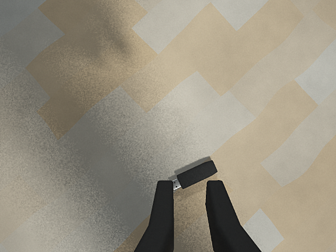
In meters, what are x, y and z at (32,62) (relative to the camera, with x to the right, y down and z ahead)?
(-0.110, -0.052, 0.216)

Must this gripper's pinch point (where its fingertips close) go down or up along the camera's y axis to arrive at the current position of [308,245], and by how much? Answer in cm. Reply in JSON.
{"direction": "down", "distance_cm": 7.4}

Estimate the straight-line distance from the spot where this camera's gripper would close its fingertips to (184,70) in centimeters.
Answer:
13.6

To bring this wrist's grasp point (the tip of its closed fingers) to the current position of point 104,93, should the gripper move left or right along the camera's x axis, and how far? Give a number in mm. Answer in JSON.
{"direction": "left", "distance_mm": 62}

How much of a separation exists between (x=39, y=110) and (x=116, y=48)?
0.080 m

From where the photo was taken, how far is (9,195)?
0.212 m

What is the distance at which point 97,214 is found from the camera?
216 millimetres

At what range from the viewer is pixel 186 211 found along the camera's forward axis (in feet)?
0.727

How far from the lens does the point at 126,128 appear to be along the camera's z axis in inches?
8.65

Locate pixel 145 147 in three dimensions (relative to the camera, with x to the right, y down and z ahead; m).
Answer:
(-0.019, 0.018, 0.220)

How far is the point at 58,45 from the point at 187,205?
170 millimetres

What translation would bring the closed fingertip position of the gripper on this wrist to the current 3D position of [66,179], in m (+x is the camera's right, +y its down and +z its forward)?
(-0.092, 0.015, 0.104)

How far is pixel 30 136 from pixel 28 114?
18 mm

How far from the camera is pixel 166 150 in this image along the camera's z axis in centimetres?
22.1

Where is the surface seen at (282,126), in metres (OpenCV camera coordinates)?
(0.099, 0.001, 0.229)

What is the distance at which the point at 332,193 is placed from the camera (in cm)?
23.0

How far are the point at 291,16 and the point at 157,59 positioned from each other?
0.124 meters

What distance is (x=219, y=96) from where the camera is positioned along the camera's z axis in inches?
8.88

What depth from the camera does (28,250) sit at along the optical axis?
212mm

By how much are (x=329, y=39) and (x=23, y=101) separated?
0.266 meters

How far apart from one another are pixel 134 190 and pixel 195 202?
0.052 m

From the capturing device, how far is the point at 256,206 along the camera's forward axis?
0.226 m
